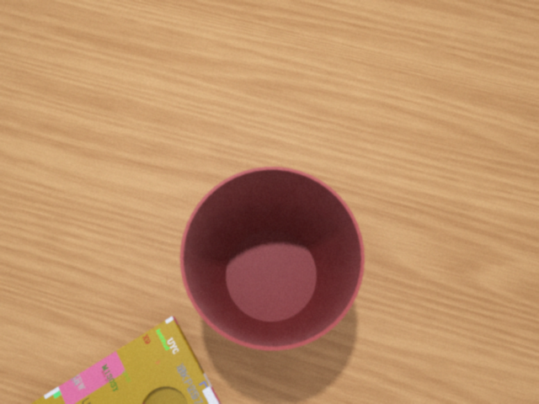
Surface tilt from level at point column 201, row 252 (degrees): 85 degrees
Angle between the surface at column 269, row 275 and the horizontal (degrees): 0 degrees
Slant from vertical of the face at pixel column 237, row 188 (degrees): 1 degree
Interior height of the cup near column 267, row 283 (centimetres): 10.1 cm
